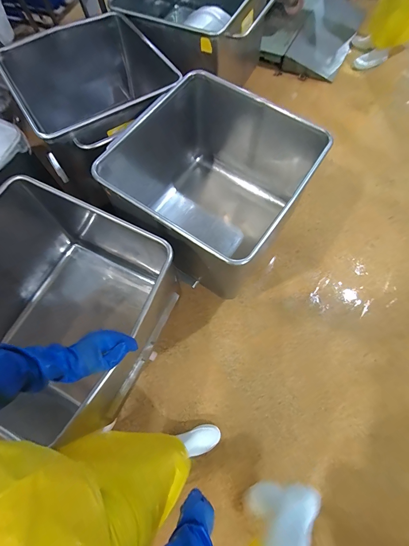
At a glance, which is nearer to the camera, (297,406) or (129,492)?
(129,492)

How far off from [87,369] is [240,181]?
125.3 centimetres

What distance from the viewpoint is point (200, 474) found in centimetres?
118.4

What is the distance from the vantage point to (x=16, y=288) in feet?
4.088

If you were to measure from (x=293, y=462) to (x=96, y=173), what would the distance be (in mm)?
1375

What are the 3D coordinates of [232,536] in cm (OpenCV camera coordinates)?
(10.4, 99.6, 105.0)

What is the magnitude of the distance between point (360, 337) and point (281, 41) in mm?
2165

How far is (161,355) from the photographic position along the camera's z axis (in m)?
1.373

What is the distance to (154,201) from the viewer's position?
1.410m

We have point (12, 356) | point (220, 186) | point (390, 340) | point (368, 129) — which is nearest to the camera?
point (12, 356)

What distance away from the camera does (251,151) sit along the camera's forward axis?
1.361 meters

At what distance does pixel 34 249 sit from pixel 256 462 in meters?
1.337

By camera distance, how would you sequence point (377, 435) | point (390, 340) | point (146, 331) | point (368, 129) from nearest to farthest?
point (146, 331) < point (377, 435) < point (390, 340) < point (368, 129)

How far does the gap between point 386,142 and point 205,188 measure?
1.205m

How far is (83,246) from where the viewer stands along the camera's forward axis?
138.1cm

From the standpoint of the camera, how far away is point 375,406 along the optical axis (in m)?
1.202

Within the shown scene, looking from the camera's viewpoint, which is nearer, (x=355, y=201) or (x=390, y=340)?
(x=390, y=340)

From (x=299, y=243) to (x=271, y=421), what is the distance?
35.92 inches

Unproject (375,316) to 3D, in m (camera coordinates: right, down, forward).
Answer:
(0.851, 0.215, 1.383)

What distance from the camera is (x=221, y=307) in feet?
4.698

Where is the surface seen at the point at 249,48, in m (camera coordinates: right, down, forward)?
(0.290, -1.435, 1.776)

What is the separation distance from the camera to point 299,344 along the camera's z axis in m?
1.372
